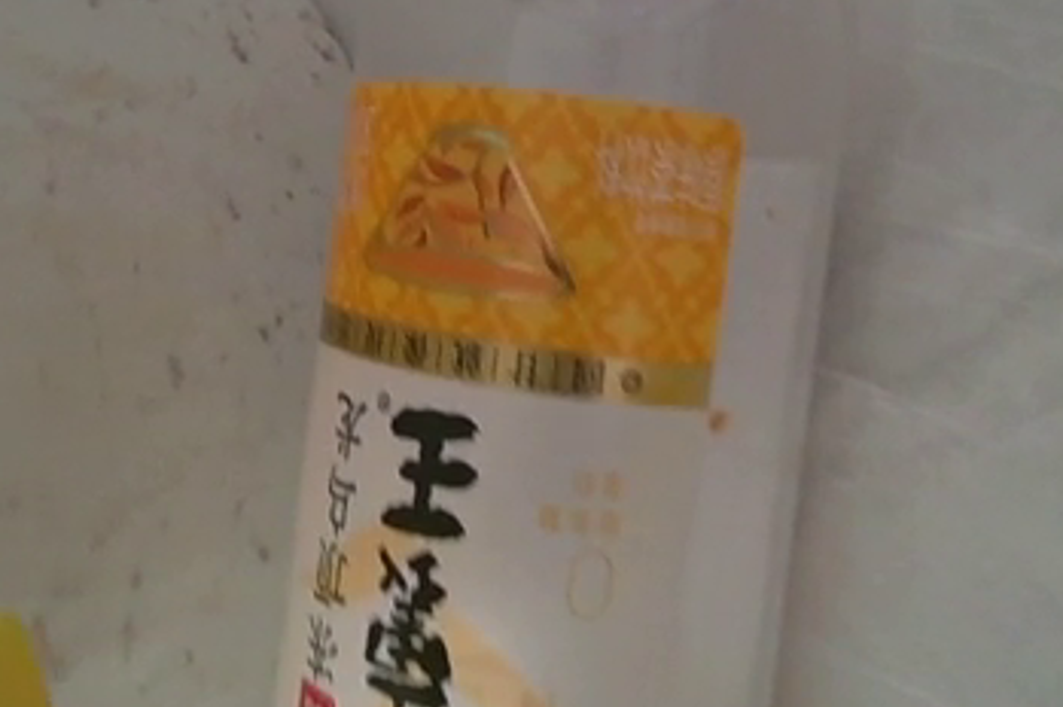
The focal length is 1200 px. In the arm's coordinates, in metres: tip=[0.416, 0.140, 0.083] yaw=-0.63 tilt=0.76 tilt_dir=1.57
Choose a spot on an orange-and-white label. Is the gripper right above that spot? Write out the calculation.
Orange-and-white label: at (531, 489)
Spot straight below the gripper: (873, 548)
Error right in the image ≈ -0.017 m
Error up in the image ≈ 0.011 m
Image right, in the arm's axes = (cos(yaw), sin(yaw)) = (cos(-0.63), sin(-0.63)) = (0.808, -0.589)
Image up, in the arm's axes = (-sin(yaw), cos(yaw)) = (0.589, 0.808)
Move = error right × image right + error up × image up = -0.017 × (0.808, -0.589) + 0.011 × (0.589, 0.808) = (-0.007, 0.019) m
New position = tip + move = (0.416, 0.140) + (-0.007, 0.019) = (0.409, 0.159) m
Distance to move = √((-0.007)² + 0.019²) = 0.02025 m
Lined up (within 0.02 m)? 0.02025 ≥ 0.02, so no
